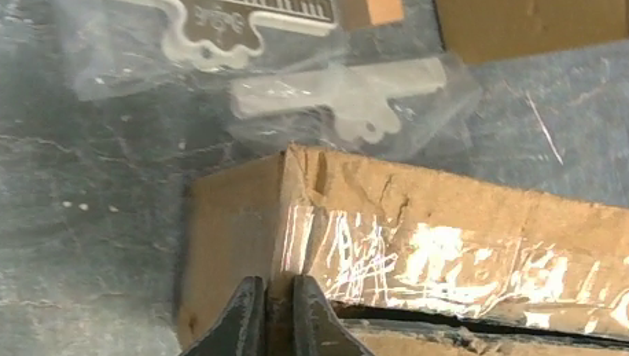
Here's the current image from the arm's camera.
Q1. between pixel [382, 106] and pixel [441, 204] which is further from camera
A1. pixel [382, 106]

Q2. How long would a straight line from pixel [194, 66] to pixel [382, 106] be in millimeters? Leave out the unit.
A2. 112

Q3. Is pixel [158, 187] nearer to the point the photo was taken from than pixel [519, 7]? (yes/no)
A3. Yes

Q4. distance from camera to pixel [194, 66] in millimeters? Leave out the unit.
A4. 290

